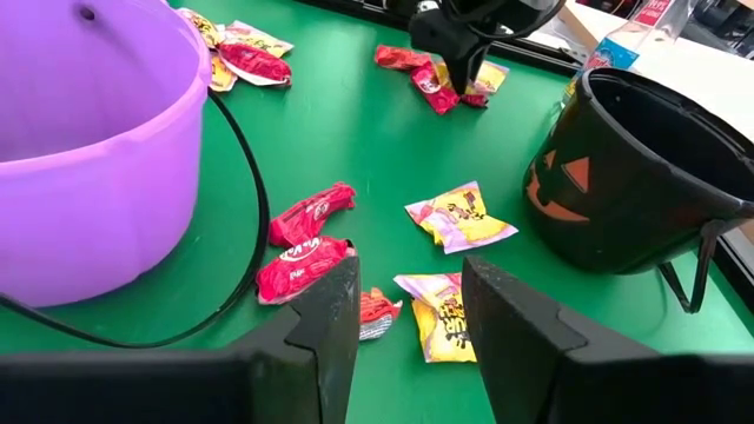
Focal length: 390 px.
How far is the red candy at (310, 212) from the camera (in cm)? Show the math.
Actual size ≈ 2.7 cm
Edges: (304, 200), (320, 231)
Size in the image = √((320 - 304)² + (231 - 200)²) = 35 px
Distance from the camera = focal length × actual size / size in the image = 390 × 2.7 / 35 = 30.1 cm
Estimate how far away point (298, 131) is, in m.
0.387
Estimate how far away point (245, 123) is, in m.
0.373
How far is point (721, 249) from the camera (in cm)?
44.1
